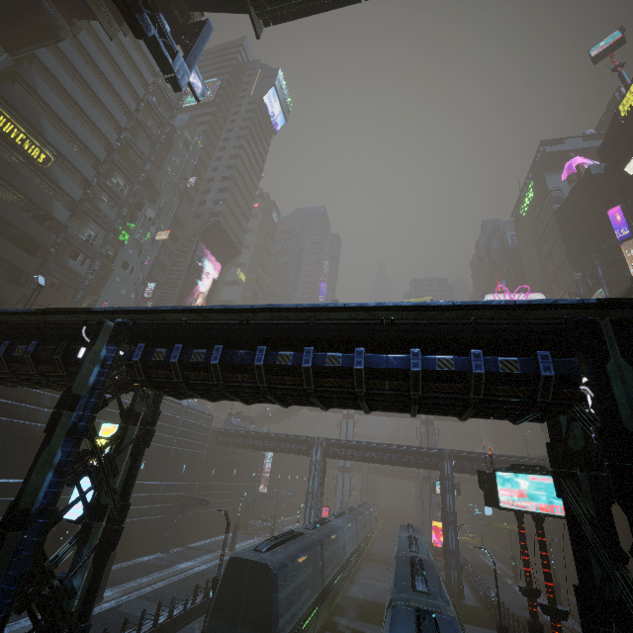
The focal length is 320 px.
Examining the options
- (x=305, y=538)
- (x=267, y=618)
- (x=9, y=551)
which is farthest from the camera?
(x=305, y=538)

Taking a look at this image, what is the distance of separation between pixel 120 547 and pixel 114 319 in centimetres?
2592

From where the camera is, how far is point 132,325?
9969 millimetres

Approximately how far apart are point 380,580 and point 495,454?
61.5 feet

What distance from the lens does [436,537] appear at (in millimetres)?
48000

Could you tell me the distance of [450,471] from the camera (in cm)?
3170

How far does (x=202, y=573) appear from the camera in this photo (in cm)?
2603

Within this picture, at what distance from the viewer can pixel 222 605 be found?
12578 mm

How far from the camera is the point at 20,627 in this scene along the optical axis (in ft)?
50.7

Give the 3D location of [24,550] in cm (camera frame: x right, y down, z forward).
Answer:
(-707, 566, 766)

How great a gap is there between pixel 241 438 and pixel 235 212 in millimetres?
41425

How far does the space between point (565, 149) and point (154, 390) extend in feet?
315

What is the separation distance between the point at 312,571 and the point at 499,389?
17165 mm

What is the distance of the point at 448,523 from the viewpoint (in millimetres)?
29844

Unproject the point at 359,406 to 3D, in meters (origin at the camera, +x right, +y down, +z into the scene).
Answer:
(1.26, 2.63, 9.30)

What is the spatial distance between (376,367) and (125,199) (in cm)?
4388

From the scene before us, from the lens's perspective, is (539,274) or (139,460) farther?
(539,274)

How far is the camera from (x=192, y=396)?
10.8 m

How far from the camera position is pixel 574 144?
7200 centimetres

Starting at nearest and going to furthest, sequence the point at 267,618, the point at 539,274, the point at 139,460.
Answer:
the point at 139,460
the point at 267,618
the point at 539,274

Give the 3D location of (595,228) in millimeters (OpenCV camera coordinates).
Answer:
(41299, -12938, 46781)

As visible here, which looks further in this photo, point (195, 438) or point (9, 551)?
point (195, 438)

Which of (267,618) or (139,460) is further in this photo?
(267,618)
